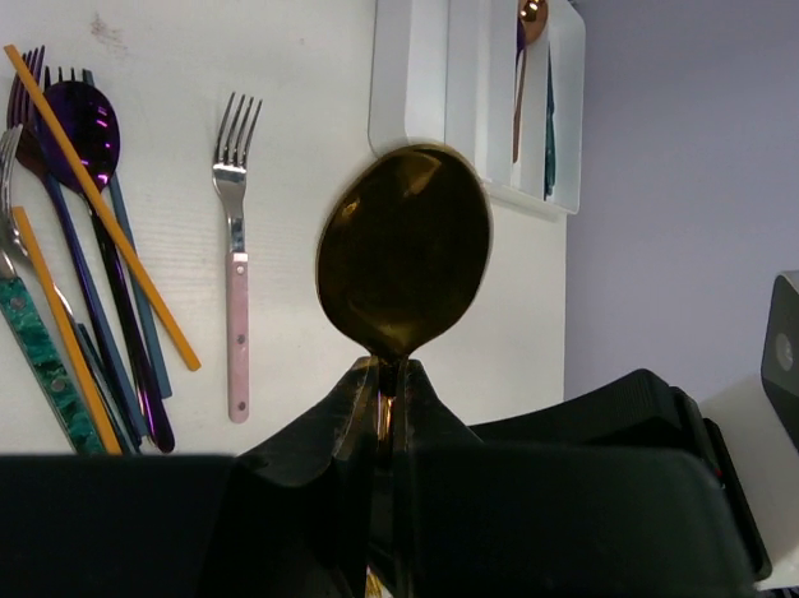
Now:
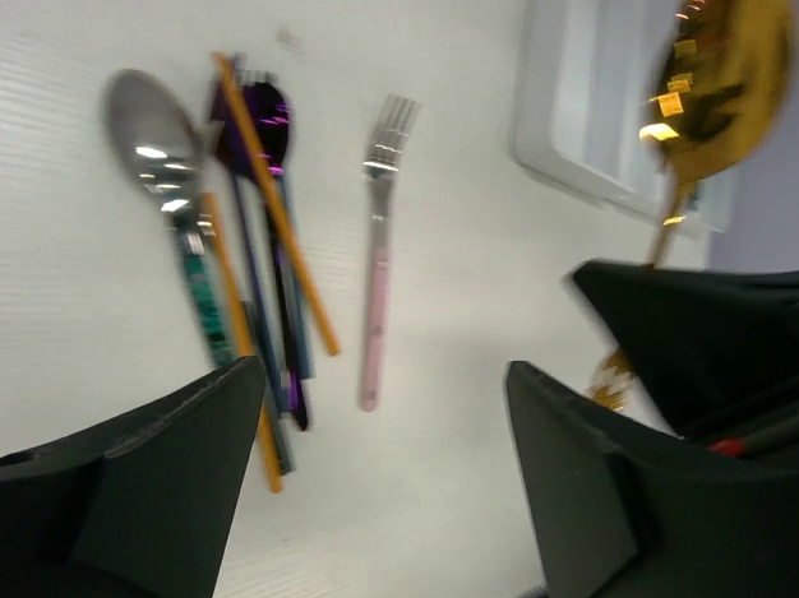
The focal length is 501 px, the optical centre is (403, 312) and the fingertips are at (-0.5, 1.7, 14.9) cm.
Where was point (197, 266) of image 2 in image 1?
[13, 290]
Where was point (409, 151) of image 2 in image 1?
[258, 150]
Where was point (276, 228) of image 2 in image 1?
[111, 240]
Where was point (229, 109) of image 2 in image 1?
[37, 111]
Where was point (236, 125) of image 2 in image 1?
[49, 129]
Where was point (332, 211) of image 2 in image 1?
[179, 217]
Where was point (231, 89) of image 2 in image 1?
[34, 89]
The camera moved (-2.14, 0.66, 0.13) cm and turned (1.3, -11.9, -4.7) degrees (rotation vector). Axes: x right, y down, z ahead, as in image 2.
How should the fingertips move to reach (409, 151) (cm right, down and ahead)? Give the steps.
In image 1: (258, 150)
Lens distortion: small
Corrected for the turn = (258, 150) rotated by (-1.3, 11.9, 4.7) degrees = (379, 161)
Disparity in x = 379 - 409 = -30 px
Pixels from centre = 379 - 403 = -24 px
Depth = (focal length · move right - pixels from centre · move ahead) / disparity = (501 · (-2.14) - (-24) · 0.13) / (-30) = (-1072.14 - (-3.12)) / (-30) = -1069.02 / (-30) = 35.6 cm
Right of the camera = (x - centre x) · depth / focal length = (409 - 403) · 35.6 / 501 = 0.4 cm
Down from the camera = (y - centre y) · depth / focal length = (151 - 312) · 35.6 / 501 = -11.4 cm
From the fingertips = (right, down, depth) - fingertips = (0.4, -11.4, 35.6) - (-0.5, 1.7, 14.9) = (0.9, -13.1, 20.7) cm
Is that point where the fingertips would close? no
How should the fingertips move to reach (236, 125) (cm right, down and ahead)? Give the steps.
In image 1: (49, 129)
Lens distortion: too large to triangulate
Depth ≈ 26.4 cm
Right of the camera ≈ -8.9 cm
Down from the camera ≈ -10.0 cm
From the fingertips = (right, down, depth) - fingertips = (-8.9, -10.0, 26.4) - (-0.5, 1.7, 14.9) = (-8.4, -11.7, 11.5) cm
Is that point where the fingertips would close? no
